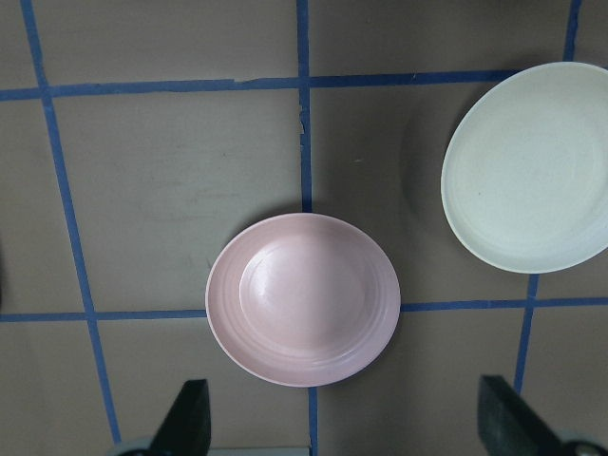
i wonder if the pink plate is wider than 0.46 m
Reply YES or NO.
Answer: NO
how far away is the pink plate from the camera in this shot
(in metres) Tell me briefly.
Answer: 0.479 m or so.
